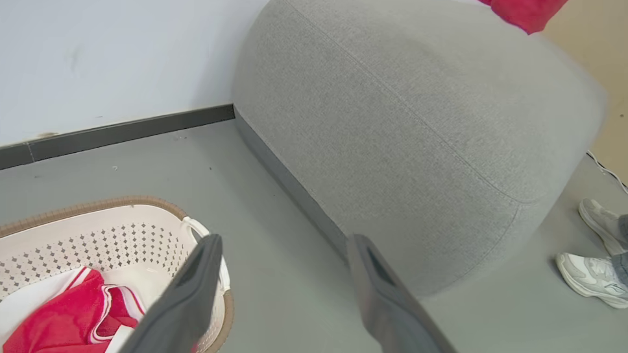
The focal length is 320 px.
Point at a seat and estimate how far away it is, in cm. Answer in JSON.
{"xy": [409, 116], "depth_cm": 41.3}
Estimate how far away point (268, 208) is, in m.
0.672
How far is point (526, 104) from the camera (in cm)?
48.6
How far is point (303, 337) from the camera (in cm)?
53.0
